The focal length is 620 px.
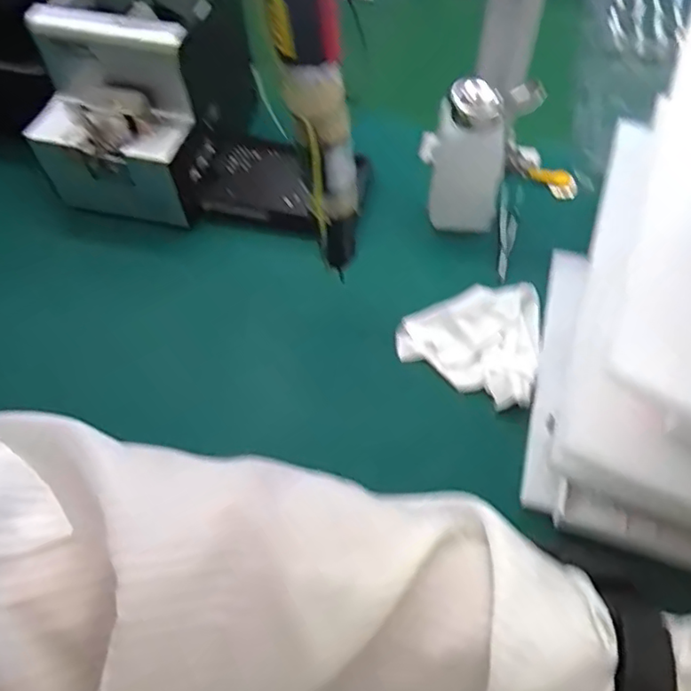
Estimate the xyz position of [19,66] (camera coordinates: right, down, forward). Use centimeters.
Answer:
(-28.1, -24.3, 54.7)

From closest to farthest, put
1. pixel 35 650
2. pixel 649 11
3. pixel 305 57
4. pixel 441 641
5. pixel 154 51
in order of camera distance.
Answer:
pixel 35 650, pixel 441 641, pixel 305 57, pixel 154 51, pixel 649 11

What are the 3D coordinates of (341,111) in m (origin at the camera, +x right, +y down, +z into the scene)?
(-0.002, -0.130, 0.340)

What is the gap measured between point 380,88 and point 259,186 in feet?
1.298

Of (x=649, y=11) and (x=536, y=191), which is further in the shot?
(x=649, y=11)

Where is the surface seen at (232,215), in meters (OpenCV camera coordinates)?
(-0.099, -0.116, 0.555)

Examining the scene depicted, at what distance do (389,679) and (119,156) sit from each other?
42.9 cm

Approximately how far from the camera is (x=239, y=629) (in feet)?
0.712

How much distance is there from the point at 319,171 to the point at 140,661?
0.867ft

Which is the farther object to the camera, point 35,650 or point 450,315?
point 450,315

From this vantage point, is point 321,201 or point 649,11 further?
point 649,11

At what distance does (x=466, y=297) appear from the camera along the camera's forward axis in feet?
1.567

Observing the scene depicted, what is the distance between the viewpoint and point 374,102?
88.0cm

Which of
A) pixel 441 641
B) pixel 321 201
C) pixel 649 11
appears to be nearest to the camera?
pixel 441 641

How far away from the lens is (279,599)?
0.732ft

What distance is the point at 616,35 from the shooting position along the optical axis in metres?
0.710

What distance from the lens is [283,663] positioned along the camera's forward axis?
0.733ft

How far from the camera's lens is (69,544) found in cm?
22.6

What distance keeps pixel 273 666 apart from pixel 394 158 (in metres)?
0.865

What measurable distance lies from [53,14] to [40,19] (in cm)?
1.1

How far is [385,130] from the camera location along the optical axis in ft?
3.059

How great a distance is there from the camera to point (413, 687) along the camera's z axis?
0.243 m

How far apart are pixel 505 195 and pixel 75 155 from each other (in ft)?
1.192
